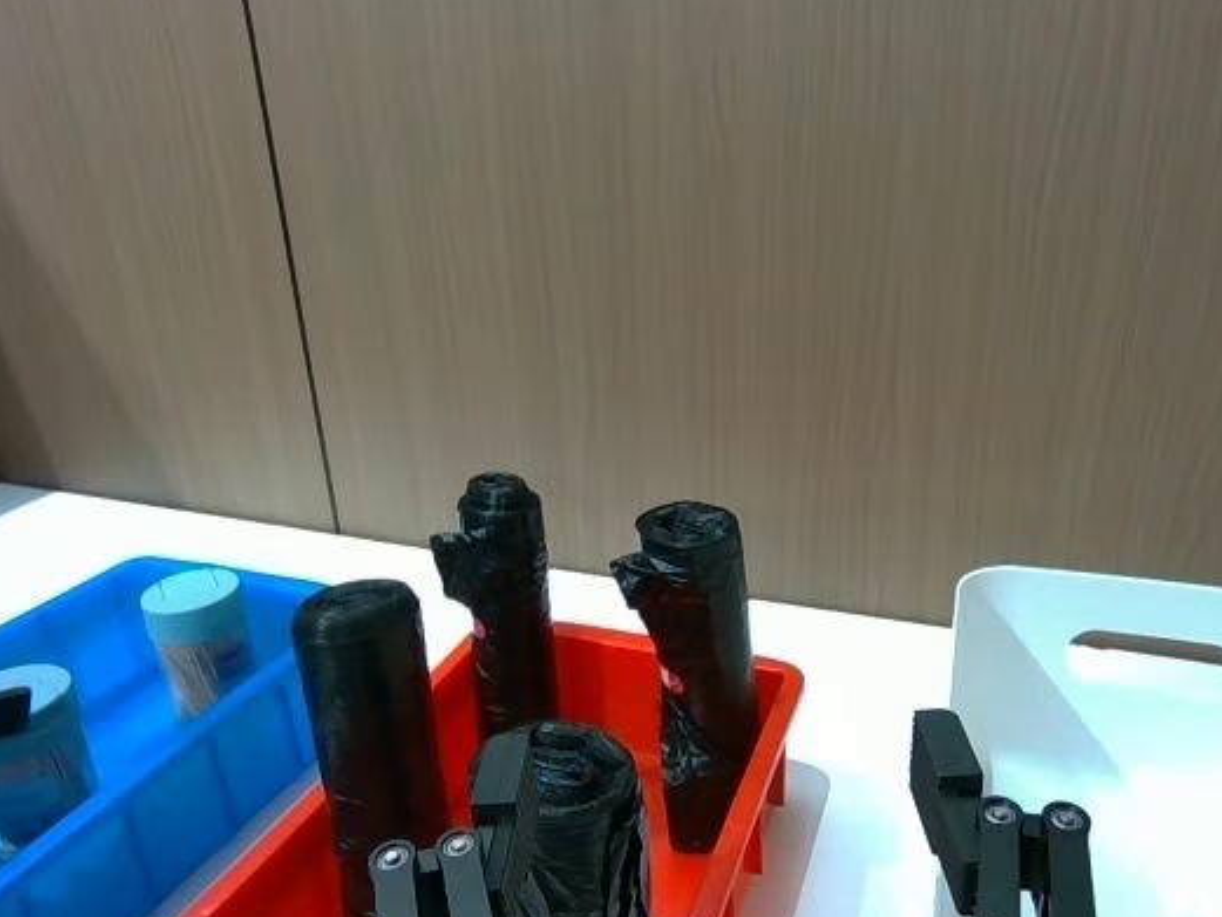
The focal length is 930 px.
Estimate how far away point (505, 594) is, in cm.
43.9
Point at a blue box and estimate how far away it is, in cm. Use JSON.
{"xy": [181, 786], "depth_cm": 40.8}
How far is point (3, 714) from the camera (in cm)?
38.2
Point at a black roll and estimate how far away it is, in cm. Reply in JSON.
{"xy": [360, 634], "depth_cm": 32.3}
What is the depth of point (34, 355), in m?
0.797
